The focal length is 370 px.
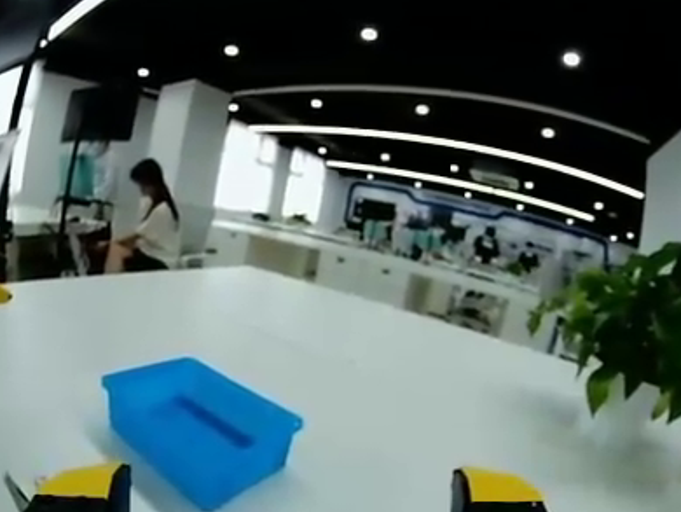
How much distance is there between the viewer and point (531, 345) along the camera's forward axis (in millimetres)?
2443

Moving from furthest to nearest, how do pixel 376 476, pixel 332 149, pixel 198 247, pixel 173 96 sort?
pixel 332 149 → pixel 173 96 → pixel 198 247 → pixel 376 476

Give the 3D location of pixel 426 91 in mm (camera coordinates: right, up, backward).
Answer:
(980, 1786, -3669)

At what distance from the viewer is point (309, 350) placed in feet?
2.13

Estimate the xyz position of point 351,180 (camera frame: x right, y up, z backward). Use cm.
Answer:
(19.2, 116.5, -566.3)

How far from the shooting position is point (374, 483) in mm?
311

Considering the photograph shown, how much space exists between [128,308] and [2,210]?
528mm

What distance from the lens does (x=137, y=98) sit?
1.63m

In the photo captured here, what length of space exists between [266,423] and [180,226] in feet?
7.24

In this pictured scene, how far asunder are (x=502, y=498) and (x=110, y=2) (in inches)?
151.46

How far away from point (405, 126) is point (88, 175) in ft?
14.61

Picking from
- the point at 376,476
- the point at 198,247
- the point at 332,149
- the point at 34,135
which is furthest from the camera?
the point at 332,149

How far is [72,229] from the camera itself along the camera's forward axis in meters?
1.81

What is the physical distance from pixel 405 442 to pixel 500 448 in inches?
5.69

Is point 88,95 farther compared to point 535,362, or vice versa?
point 88,95

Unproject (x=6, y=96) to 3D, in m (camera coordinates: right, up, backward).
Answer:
(-3.530, 1.933, -2.513)

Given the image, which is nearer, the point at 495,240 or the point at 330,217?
the point at 495,240

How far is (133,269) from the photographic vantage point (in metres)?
2.03

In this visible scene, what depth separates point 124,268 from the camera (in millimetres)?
1979

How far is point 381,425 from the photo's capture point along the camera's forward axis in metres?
0.43

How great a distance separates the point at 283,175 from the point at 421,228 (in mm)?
2184

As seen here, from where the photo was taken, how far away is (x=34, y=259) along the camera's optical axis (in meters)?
2.04

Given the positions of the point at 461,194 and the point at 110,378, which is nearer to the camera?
the point at 110,378
